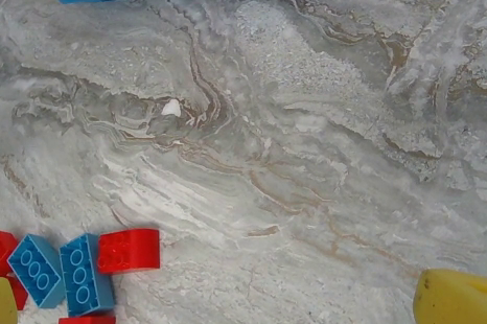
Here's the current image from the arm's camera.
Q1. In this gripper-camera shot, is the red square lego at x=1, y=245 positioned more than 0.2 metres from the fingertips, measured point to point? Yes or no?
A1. Yes.

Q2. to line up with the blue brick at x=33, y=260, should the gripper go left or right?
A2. Left.

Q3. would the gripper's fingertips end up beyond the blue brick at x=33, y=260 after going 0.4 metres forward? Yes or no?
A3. Yes.

